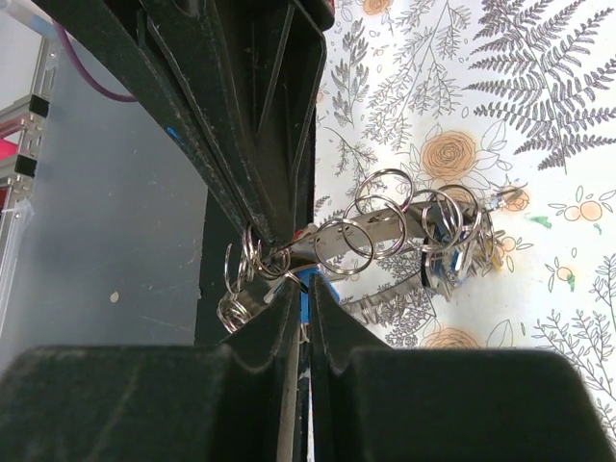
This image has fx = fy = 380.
Prompt: What depth would a depth sensor at the camera report for point column 434, row 47, in inches?
Response: about 12.2 inches

Prompt: Compare the depth of point column 20, row 231 and point column 563, row 31. Which is farther?
Response: point column 20, row 231

Prompt: How far away from the viewer does point column 50, row 397 sit, in inches?
Response: about 1.2 inches

Prompt: I want to know how far point column 487, row 41 is from point column 218, row 249. (in inches)
Response: about 11.5 inches

Prompt: How far is point column 599, row 182 from me, looking through this camera, in inches?
Response: about 9.2 inches

Prompt: Measure the straight-line distance from point column 434, row 47 to point column 563, row 31. (in inches)
Response: about 3.5 inches

Prompt: Not the pixel distance, the real one: how far is point column 50, row 397 from point column 599, row 182, in inches?
Response: about 11.5 inches

